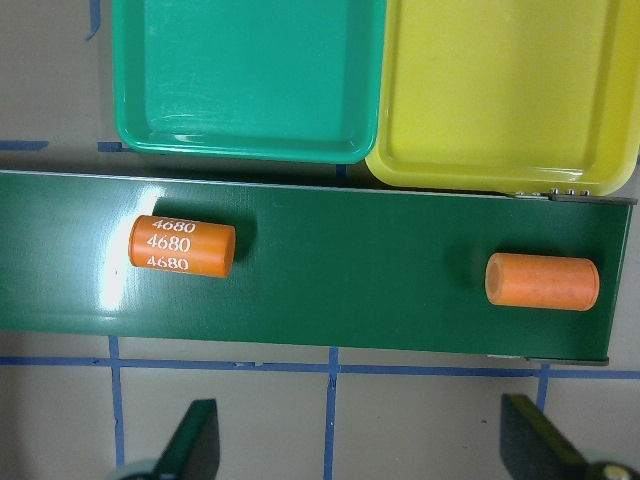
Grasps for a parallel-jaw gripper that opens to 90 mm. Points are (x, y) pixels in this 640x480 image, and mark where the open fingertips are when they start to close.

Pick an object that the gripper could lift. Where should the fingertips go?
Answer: [[530, 313], [541, 243]]

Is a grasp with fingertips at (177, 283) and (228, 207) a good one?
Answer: Yes

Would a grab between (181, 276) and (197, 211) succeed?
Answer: Yes

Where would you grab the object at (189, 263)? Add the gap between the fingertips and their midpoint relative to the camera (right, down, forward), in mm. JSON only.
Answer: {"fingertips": [[183, 279], [188, 207]], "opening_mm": 67, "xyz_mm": [-122, 4, 417]}

